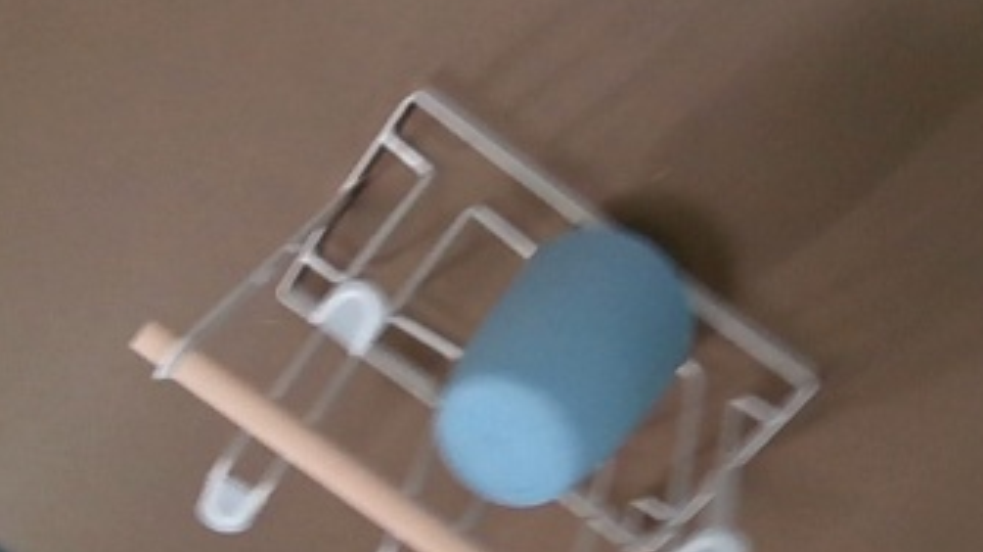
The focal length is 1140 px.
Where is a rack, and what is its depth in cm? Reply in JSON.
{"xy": [456, 142], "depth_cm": 51.9}
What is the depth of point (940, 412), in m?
0.519
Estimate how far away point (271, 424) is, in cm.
38.8
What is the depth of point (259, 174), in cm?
55.0
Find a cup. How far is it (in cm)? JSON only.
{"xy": [567, 368], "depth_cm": 38.1}
